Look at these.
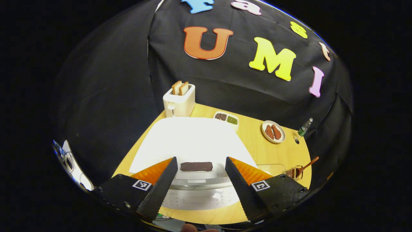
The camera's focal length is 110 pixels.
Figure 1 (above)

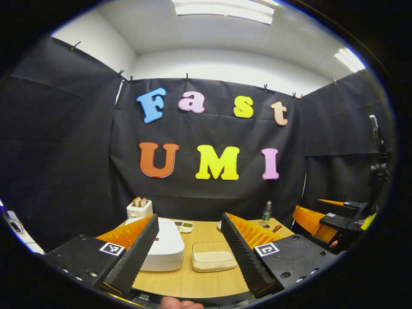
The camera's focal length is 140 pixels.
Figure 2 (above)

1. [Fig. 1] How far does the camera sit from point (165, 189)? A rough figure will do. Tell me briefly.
Roughly 83 mm.
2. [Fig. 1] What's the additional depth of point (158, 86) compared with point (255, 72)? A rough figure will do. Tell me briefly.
Estimated 168 mm.
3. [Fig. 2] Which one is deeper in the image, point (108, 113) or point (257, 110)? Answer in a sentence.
I'd go with point (257, 110).
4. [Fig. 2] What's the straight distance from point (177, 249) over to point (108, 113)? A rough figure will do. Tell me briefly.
1139 mm
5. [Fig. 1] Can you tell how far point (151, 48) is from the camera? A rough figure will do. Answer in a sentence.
It's 495 mm away.
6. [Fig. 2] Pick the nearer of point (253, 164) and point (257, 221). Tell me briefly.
Point (257, 221).
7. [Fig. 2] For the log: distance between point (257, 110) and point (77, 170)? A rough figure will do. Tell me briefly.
Close to 1489 mm.
